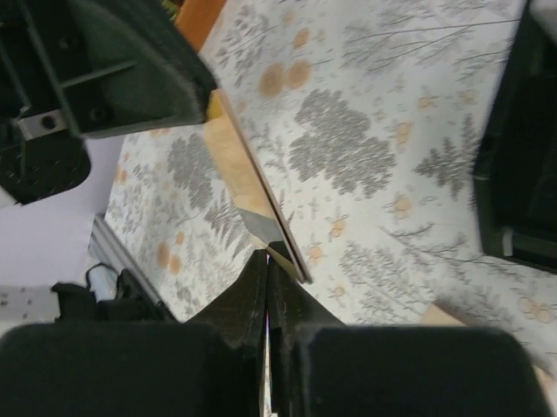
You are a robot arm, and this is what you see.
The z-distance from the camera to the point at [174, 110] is 5 inches.
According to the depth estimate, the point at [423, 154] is 11 inches from the camera.
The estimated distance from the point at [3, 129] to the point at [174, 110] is 7 inches.
